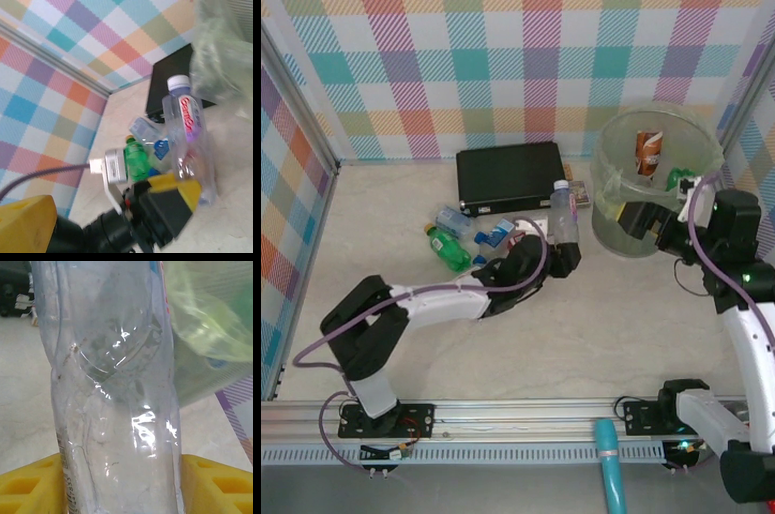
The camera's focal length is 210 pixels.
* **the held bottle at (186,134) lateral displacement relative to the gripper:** 3.9 centimeters right
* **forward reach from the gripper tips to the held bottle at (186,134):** 17.2 centimeters
